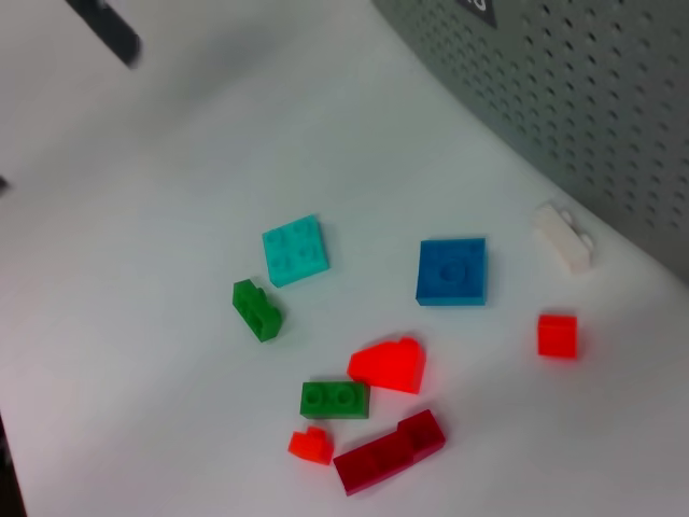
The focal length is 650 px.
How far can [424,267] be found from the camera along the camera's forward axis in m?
0.319

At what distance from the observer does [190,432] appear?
1.100 ft

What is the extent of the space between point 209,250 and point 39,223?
0.457 ft

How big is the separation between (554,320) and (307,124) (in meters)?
0.196

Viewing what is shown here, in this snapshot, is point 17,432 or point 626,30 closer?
point 626,30

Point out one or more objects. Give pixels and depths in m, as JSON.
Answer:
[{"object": "teal block", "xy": [293, 250], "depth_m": 0.352}, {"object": "bin wall", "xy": [581, 96], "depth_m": 0.241}]

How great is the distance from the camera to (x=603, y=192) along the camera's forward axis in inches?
10.97

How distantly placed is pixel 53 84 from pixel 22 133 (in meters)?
0.045

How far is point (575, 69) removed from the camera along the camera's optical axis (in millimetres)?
231

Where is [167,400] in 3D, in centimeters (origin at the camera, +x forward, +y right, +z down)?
(34.8, -9.8, 7.4)

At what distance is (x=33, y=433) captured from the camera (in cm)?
36.8

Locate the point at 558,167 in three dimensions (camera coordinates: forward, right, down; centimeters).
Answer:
(29.6, 9.3, -4.3)

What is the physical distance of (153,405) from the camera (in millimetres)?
349

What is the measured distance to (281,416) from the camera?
0.322 meters

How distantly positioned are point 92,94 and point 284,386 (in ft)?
0.939

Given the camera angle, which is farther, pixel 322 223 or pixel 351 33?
pixel 351 33

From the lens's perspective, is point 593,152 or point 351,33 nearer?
point 593,152

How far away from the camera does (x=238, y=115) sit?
0.423m
